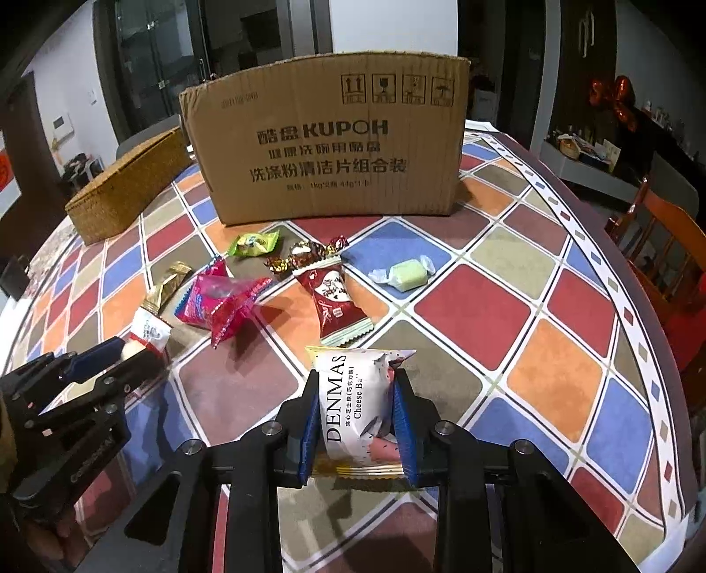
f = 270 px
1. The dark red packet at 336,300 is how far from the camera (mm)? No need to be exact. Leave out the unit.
160
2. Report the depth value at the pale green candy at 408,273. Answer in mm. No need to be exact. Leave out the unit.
182
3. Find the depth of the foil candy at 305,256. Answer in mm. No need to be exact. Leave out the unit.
191
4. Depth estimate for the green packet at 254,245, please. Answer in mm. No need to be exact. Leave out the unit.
210
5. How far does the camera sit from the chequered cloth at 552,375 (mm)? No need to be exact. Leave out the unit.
136
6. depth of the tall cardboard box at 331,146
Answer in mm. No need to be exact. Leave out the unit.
186
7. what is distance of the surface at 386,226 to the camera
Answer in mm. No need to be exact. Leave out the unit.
233
